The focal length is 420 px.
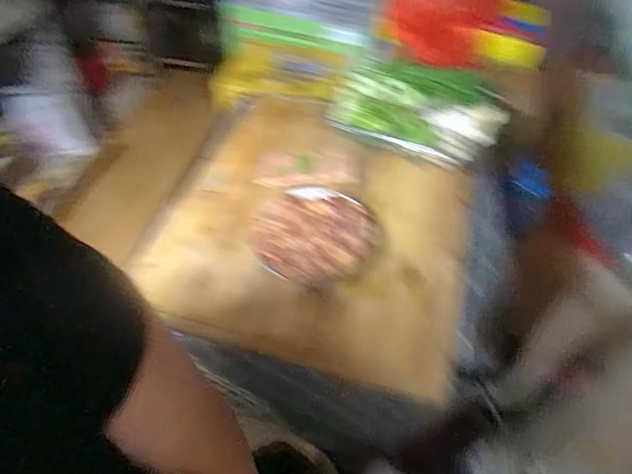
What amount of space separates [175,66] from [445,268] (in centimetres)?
201.5

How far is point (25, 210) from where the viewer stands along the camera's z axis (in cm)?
73.0

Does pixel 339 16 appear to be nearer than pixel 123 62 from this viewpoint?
Yes

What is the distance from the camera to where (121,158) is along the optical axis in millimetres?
2077

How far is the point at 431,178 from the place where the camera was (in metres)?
0.698

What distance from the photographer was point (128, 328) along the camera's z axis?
692 millimetres

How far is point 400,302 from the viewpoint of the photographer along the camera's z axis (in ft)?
1.857

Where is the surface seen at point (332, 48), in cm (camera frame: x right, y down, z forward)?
(4.0, -46.1, 101.9)

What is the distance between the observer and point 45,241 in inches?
28.80

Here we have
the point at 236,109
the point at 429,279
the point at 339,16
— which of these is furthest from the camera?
the point at 339,16

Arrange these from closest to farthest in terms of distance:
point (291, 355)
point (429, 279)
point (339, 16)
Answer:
point (291, 355), point (429, 279), point (339, 16)

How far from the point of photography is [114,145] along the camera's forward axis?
205.3 cm

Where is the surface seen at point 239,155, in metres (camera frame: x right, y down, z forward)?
(-0.145, -0.156, 0.791)

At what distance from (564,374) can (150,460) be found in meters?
0.457

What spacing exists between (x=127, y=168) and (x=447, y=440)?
1.911 metres

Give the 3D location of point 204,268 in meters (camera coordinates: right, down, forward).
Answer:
(-0.169, 0.048, 0.627)

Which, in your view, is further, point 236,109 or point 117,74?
point 117,74

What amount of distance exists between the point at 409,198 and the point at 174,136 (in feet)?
5.772

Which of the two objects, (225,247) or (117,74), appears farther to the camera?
(117,74)

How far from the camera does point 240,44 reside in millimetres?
1062

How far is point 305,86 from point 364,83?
192mm

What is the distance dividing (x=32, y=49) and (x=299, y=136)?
134.9 cm

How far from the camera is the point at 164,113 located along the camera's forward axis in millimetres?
2132
